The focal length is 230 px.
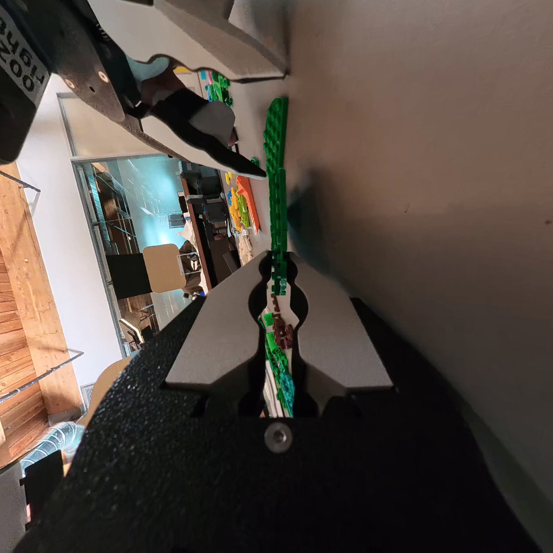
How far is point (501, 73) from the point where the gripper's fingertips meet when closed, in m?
0.119

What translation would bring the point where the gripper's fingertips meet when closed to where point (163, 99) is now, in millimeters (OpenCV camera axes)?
(-87, -121, 26)

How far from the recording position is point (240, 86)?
0.703 ft

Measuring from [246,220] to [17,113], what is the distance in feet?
0.700

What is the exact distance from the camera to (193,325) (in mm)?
82

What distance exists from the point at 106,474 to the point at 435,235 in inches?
3.65

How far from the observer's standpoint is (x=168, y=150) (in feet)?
0.631

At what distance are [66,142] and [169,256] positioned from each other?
3.342 metres

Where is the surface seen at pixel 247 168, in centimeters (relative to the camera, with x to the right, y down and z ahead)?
(-2.3, -8.6, 18.5)

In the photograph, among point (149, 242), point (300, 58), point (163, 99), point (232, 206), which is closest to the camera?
point (300, 58)

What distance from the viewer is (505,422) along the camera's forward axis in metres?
0.055

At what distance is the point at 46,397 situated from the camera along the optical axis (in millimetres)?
3242

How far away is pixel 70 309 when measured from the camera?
339.3 cm

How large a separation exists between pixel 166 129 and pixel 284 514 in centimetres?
21.7

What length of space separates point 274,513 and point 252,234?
0.302 metres

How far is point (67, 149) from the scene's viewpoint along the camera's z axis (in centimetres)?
339.0

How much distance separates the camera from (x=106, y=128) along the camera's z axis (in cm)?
355.8

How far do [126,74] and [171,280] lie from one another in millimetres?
1678

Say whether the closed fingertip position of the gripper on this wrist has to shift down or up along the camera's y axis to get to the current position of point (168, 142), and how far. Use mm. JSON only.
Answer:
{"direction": "up", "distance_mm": 91}

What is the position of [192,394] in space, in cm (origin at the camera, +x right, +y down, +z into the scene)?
(-2.2, 3.1, 6.2)

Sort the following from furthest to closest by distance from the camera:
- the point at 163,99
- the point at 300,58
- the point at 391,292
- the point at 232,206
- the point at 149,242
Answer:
1. the point at 149,242
2. the point at 232,206
3. the point at 163,99
4. the point at 300,58
5. the point at 391,292

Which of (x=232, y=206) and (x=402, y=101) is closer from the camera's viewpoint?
(x=402, y=101)

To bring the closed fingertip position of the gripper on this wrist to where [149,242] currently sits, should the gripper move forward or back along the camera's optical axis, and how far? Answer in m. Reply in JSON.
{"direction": "forward", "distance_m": 3.583}

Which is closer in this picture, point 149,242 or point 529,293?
point 529,293

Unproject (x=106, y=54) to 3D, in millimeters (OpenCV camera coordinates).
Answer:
(-102, -134, 139)

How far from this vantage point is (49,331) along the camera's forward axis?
10.719ft

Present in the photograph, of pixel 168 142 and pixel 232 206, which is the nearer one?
pixel 168 142
